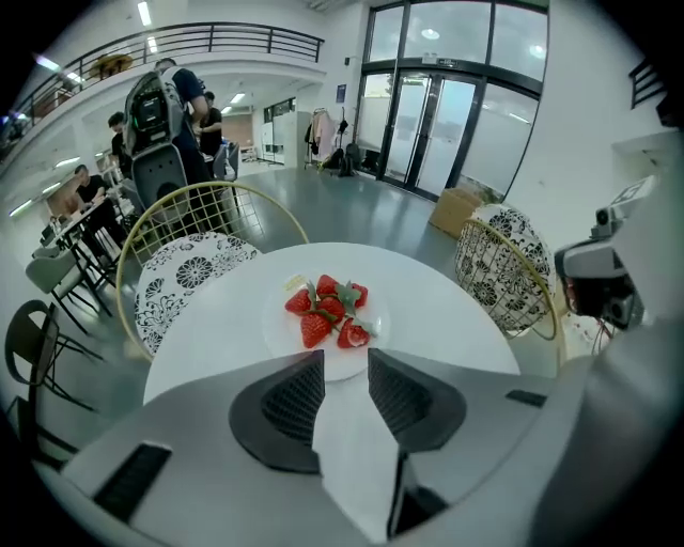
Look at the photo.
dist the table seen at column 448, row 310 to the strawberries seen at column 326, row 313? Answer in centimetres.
approximately 18.8 centimetres
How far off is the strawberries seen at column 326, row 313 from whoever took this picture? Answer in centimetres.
approximately 16.4 centimetres
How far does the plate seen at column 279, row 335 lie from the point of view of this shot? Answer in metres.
approximately 0.165 metres
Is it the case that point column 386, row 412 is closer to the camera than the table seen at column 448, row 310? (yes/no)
yes
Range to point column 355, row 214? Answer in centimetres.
approximately 204.5 centimetres
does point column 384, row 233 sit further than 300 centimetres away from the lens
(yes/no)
no
